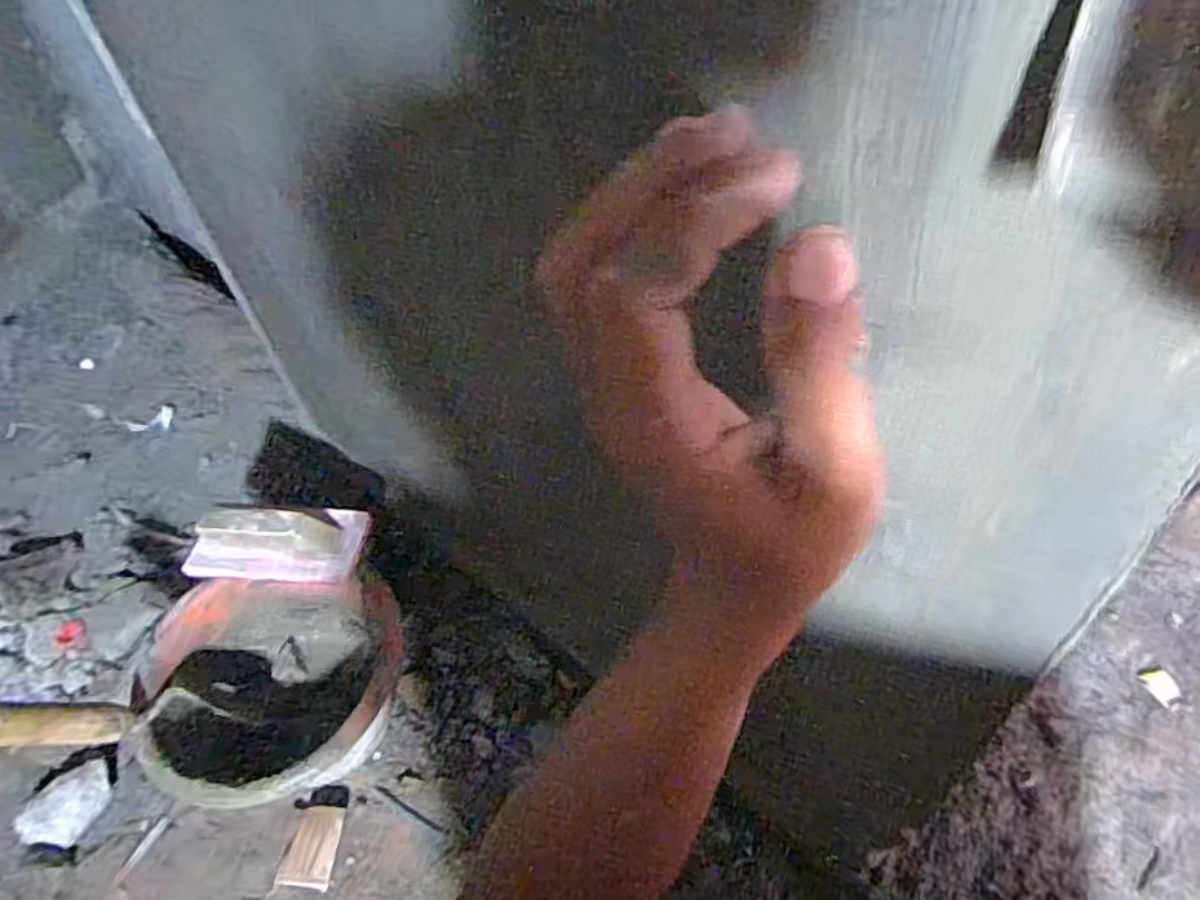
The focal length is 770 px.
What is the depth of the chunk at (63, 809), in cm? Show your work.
Edge pixels: (102, 758), (33, 846)
Physical span: about 12.0 cm
Apparent span = sqrt((102 - 33)^2 + (846 - 758)^2) = 112 px
Depth = focal length * physical span / apparent span = 770 * 12.0 / 112 = 82.5 cm
